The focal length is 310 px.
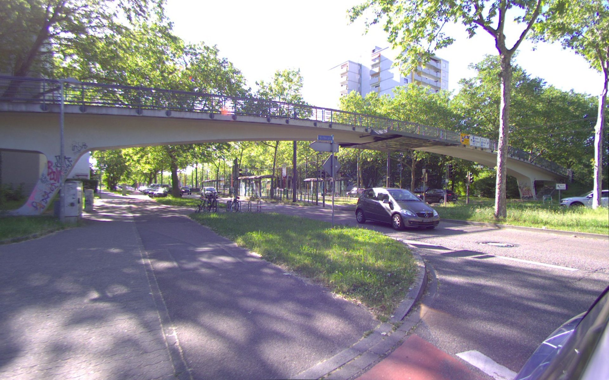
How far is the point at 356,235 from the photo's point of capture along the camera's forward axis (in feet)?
29.9

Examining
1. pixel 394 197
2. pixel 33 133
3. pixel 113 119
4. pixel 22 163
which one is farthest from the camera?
pixel 22 163

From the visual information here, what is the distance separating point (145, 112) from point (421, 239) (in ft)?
42.1

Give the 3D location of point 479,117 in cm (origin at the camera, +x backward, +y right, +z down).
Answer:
(-4158, 2358, -870)

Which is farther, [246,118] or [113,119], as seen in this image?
[246,118]

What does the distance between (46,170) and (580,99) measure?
75.9m

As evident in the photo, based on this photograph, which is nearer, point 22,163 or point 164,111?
point 164,111

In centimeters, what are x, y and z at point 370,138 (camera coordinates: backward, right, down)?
(-2441, 543, -357)

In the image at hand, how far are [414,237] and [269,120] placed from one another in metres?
11.0

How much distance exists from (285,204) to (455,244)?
20.3m

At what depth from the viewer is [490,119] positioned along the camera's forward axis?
161 feet

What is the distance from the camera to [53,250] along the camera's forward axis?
21.9 ft

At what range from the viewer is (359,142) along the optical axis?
26318 millimetres

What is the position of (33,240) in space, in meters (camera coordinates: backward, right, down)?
(-7.80, -6.62, 1.29)

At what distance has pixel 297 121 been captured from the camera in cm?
1918

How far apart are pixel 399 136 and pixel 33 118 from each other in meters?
20.8

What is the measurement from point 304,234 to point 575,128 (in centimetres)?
5880

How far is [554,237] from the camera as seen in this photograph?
975cm

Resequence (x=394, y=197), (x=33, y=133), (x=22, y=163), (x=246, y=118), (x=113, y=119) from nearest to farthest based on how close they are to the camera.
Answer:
(x=394, y=197)
(x=33, y=133)
(x=113, y=119)
(x=246, y=118)
(x=22, y=163)

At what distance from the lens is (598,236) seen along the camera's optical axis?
988 centimetres

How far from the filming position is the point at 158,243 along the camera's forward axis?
7830mm

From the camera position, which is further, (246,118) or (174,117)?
(246,118)

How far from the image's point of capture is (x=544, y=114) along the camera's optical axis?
1778 inches
